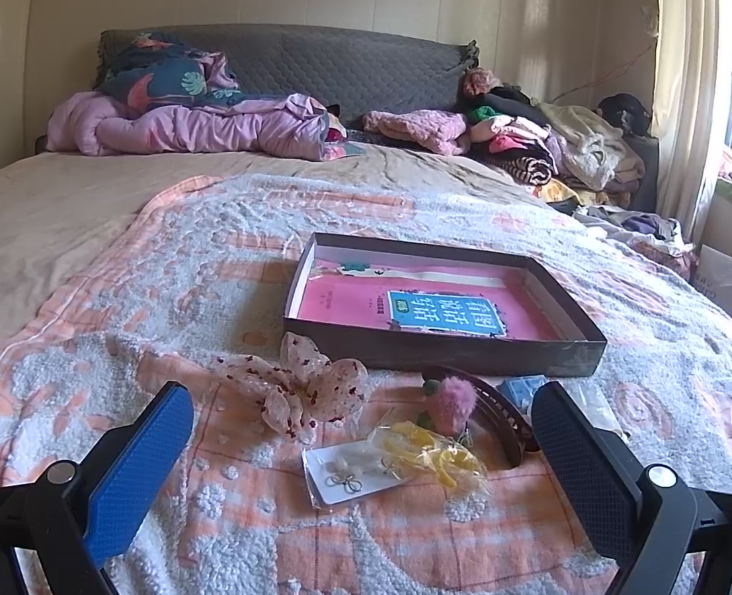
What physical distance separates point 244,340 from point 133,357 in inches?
3.99

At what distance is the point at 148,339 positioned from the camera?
329 mm

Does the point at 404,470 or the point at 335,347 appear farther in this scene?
the point at 335,347

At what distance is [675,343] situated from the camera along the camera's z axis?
0.427 meters

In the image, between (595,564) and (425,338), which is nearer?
(595,564)

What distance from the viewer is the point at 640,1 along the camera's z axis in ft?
4.833

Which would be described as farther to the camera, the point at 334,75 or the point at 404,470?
the point at 334,75

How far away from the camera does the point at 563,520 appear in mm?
219

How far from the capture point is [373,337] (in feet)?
1.083

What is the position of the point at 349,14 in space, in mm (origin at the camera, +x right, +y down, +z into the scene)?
(-90, -1605, 1963)

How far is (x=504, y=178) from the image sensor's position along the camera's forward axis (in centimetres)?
135.8

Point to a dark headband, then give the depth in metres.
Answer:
(501, 418), 0.284 metres

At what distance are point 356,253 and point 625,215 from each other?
1.533m

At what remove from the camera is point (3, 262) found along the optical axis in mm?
425

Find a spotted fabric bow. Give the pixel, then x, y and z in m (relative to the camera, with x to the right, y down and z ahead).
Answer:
(303, 391), at (-0.042, 0.064, 0.272)

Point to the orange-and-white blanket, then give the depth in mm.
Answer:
(359, 585), 182 mm

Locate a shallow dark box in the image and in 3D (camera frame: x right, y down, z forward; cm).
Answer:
(446, 353), at (6.7, 4.7, 33.9)

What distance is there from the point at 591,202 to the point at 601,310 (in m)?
1.479

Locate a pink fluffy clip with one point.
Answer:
[452,404]

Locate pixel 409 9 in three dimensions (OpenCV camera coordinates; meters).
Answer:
(0.263, -1.661, 1.977)

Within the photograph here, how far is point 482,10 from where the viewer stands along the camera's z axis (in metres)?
2.000

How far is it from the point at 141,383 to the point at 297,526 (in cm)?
16.2

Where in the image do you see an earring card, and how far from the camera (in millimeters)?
(355,474), 235 millimeters
